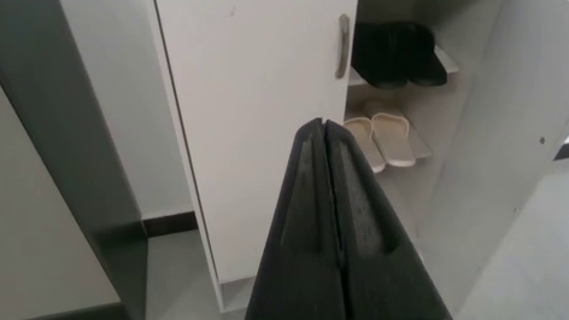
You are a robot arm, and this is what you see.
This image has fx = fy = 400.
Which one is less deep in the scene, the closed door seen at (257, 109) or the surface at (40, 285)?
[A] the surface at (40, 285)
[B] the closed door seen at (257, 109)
B
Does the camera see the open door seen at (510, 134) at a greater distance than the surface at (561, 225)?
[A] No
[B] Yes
A
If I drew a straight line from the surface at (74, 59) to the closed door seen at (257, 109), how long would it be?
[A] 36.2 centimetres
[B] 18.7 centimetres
A
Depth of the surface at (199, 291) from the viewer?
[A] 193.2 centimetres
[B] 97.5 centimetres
B
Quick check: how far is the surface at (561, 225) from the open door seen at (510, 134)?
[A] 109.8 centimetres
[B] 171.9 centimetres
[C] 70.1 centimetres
C
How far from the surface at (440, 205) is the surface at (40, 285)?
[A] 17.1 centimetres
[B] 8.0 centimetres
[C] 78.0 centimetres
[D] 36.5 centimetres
C
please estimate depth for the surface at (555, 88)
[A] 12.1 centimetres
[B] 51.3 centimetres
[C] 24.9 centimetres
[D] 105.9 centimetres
B
